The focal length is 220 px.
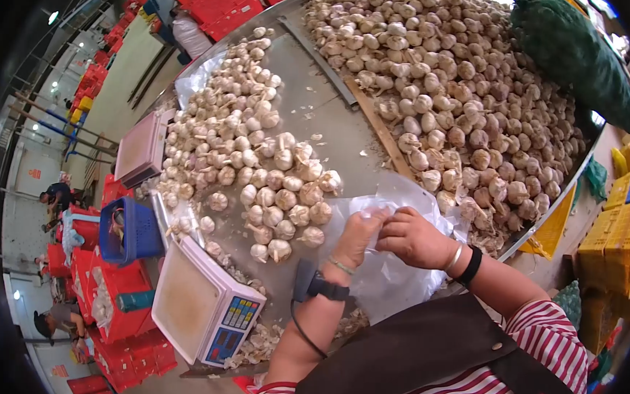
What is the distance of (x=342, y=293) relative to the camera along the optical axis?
1.110 ft

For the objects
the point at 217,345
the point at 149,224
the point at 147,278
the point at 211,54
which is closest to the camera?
the point at 217,345

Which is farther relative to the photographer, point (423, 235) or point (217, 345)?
point (217, 345)

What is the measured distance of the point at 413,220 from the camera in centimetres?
32.7

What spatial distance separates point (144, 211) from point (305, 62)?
76.5 centimetres

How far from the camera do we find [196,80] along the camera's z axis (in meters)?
0.74

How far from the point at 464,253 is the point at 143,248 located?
90.6 cm

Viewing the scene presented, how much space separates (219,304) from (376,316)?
15.13 inches

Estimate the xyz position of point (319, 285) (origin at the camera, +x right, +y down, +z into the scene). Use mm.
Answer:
(6, 139, 329)

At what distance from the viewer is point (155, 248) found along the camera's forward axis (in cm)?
67.3

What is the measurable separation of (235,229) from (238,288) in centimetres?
18.0

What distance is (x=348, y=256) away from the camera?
34.7 cm

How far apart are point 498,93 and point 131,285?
5.584 ft

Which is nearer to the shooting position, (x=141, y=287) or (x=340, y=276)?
(x=340, y=276)

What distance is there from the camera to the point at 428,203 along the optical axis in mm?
389

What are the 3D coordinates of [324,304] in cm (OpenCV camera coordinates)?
(1.4, 16.9, 32.3)

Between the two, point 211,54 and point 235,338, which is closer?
point 235,338

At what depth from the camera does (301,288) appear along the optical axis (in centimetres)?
32.5

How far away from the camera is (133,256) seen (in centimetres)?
53.0

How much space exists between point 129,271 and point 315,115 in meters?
1.29

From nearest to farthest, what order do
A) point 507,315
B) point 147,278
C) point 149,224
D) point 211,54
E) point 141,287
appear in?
point 507,315
point 149,224
point 211,54
point 141,287
point 147,278

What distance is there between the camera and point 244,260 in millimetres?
592

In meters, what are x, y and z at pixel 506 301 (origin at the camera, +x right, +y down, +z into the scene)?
(0.304, 0.169, 0.227)
